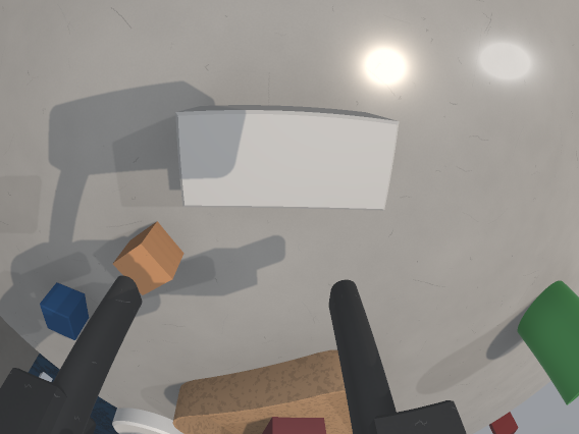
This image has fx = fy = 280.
3D distance between the mug at column 555, row 334 and the block at column 150, row 259: 30.7 cm
farther one between the spot at pixel column 83, row 280 and the block at column 150, row 259: The spot at pixel column 83, row 280
camera-to-tray at column 264, row 393 distance: 15.6 cm
depth to the mug at column 555, row 334: 14.8 cm
proximity winner the spot at pixel column 522, row 382 vs the spot at pixel column 530, row 190: The spot at pixel column 530, row 190
